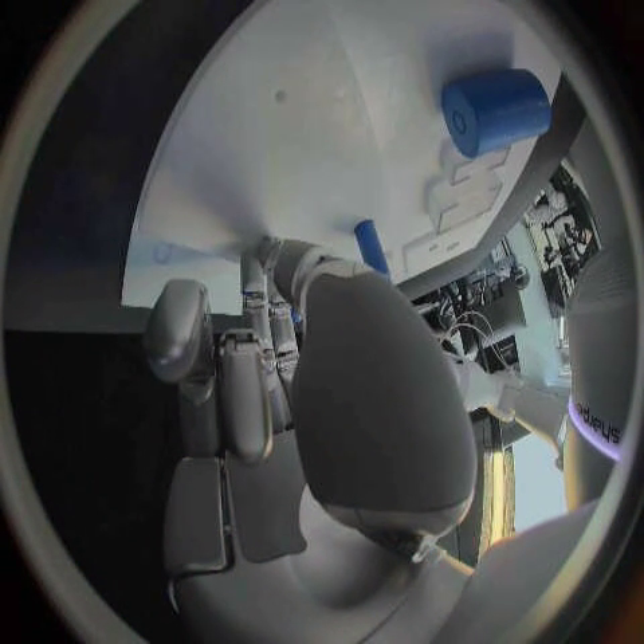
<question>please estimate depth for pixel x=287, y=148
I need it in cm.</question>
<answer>7.1 cm.</answer>
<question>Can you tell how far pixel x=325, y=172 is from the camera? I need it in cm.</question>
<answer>9.0 cm, roughly.</answer>
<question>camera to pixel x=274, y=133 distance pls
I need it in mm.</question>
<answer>Somewhere near 63 mm.</answer>
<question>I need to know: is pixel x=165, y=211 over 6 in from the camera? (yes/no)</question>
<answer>no</answer>
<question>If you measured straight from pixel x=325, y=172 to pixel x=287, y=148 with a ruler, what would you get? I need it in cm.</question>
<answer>About 2.6 cm.</answer>
